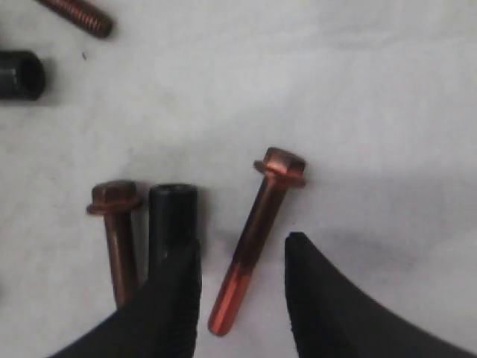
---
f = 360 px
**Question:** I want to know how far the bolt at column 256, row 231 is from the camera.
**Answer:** about 12.9 centimetres

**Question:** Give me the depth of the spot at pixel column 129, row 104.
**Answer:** about 13.5 centimetres

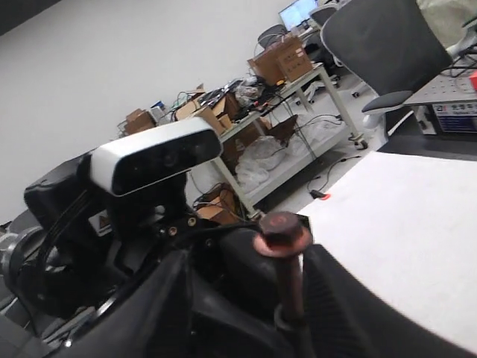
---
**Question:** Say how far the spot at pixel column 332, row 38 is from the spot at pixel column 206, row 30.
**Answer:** about 236.7 centimetres

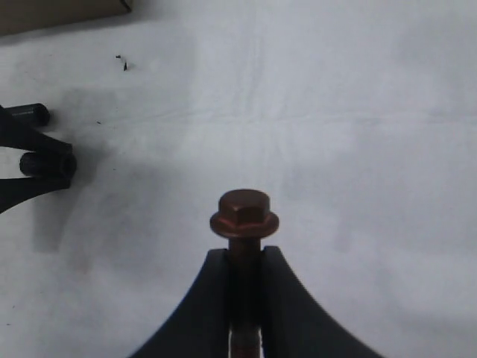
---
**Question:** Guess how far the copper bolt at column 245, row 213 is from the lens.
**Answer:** about 9.7 centimetres

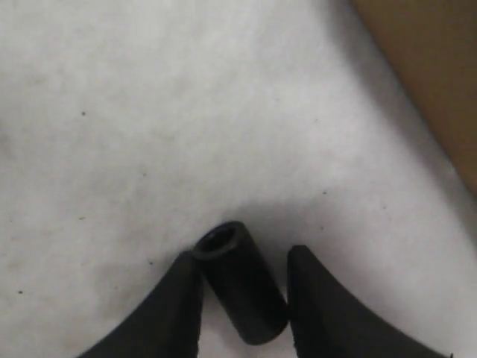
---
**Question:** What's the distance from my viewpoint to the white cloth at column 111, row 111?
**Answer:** about 9.6 centimetres

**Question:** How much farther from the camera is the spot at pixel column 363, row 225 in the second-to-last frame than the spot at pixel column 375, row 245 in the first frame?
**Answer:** 8.0 centimetres

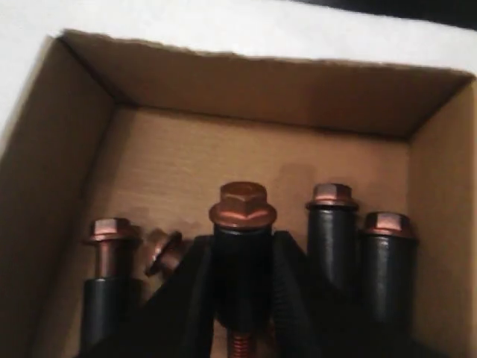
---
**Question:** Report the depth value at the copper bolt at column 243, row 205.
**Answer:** about 9.6 centimetres

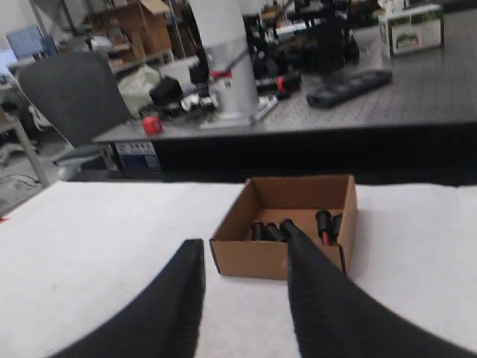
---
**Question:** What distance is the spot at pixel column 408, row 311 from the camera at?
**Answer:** about 33.0 centimetres

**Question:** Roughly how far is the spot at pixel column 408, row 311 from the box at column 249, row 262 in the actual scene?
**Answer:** about 15.6 centimetres

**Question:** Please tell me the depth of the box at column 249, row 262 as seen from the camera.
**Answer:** about 39.5 centimetres

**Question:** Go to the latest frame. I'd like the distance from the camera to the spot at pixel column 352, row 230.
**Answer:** about 43.4 centimetres

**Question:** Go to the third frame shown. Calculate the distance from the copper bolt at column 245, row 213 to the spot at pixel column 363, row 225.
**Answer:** about 14.3 centimetres

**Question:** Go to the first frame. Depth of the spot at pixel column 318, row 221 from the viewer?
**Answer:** about 13.8 centimetres

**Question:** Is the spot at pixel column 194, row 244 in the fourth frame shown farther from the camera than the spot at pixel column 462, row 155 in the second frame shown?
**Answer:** no

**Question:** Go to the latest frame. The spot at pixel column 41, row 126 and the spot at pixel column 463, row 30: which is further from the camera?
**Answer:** the spot at pixel column 41, row 126

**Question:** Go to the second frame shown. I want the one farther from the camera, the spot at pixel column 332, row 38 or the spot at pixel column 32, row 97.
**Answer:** the spot at pixel column 32, row 97

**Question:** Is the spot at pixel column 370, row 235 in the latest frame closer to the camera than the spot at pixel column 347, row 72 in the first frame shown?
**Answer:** no

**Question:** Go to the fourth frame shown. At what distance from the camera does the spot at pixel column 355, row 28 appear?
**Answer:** about 9.0 centimetres

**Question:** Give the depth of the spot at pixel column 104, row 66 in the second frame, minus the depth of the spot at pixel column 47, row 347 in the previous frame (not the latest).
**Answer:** 328.8 centimetres

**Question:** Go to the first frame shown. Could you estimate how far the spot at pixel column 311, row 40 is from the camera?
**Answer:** about 13.1 centimetres

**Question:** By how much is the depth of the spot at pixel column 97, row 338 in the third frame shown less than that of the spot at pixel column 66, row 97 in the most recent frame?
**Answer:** 132.6 centimetres

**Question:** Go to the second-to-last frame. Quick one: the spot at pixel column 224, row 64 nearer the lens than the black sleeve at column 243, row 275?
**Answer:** no

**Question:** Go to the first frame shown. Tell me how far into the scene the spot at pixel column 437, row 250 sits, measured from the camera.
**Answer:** about 13.7 centimetres

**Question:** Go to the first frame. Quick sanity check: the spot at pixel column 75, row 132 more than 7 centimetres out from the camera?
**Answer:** yes

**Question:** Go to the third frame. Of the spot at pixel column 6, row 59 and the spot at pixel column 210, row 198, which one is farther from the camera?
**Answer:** the spot at pixel column 6, row 59

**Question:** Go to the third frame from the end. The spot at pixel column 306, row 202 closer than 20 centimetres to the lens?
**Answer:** yes

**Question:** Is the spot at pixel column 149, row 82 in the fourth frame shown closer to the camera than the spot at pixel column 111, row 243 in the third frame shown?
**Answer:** yes

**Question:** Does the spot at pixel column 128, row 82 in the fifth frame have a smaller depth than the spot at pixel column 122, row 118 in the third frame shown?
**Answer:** yes

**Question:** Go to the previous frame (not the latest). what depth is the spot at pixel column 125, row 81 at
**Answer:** about 14.3 centimetres

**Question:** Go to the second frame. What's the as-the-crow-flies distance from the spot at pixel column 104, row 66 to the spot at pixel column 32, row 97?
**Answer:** about 68.1 centimetres

